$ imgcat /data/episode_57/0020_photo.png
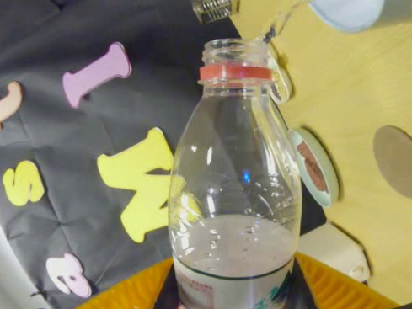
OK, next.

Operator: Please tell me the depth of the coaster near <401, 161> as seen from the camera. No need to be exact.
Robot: Roughly 256 mm
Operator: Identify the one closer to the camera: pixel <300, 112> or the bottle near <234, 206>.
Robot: The bottle near <234, 206>
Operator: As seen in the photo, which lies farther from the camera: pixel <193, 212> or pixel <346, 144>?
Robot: Pixel <346, 144>
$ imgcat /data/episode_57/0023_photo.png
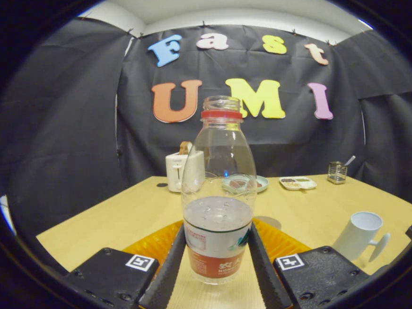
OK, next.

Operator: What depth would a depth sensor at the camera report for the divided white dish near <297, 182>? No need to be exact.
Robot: Roughly 573 mm
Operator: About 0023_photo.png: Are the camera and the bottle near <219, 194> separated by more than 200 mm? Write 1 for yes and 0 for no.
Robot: 0
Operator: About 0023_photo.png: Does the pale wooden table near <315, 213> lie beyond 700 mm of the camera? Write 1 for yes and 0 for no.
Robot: 0
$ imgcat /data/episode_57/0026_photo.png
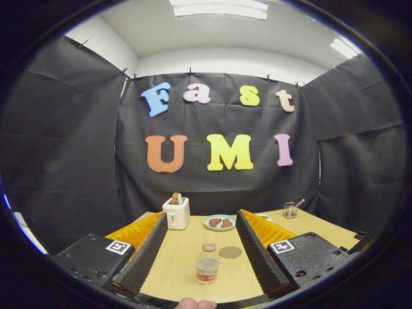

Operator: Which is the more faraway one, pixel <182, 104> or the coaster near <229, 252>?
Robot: Pixel <182, 104>
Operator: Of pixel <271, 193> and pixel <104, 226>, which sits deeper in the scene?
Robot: Pixel <271, 193>
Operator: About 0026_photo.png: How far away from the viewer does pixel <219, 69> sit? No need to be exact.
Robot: Roughly 1172 mm
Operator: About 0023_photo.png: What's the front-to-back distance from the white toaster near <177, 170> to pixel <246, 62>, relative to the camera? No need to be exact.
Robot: Roughly 216 mm
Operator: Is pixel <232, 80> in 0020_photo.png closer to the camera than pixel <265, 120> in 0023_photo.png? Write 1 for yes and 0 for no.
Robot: 1
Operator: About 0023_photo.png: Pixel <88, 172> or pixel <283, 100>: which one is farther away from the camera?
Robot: Pixel <283, 100>
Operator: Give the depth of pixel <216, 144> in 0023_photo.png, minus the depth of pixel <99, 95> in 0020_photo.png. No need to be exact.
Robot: -720 mm
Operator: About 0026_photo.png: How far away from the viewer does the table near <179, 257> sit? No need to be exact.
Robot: Roughly 391 mm
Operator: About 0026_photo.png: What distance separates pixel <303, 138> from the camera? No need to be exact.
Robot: Roughly 1001 mm
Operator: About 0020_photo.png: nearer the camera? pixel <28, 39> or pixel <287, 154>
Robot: Pixel <287, 154>
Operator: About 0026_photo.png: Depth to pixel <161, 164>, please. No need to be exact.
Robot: Roughly 955 mm
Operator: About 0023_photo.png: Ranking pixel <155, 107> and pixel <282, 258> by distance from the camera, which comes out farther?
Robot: Pixel <155, 107>
